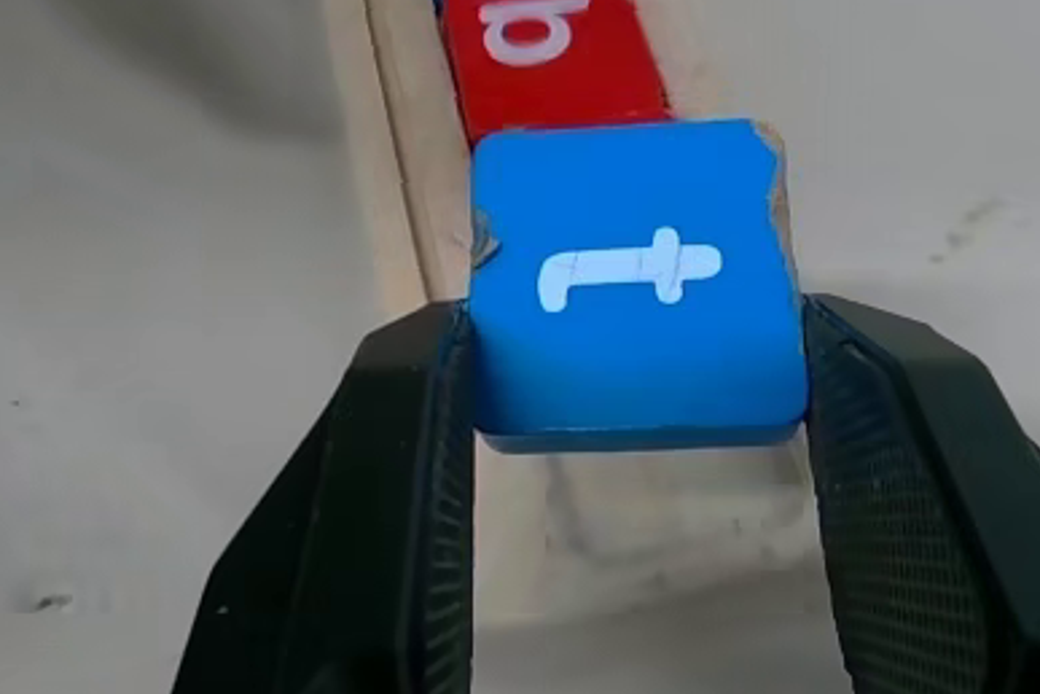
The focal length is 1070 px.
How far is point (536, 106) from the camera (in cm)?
15.9
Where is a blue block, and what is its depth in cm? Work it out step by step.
Position in the image: (632, 299)
Endpoints: (470, 295), (792, 279)
Size in the image = sqrt((792 - 470)^2 + (295 - 279)^2) = 322 px
Physical size ≈ 3.0 cm
Depth = focal length * physical size / size in the image = 1070 * 3.0 / 322 = 10.0 cm
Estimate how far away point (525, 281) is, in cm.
10.0
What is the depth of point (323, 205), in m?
0.171
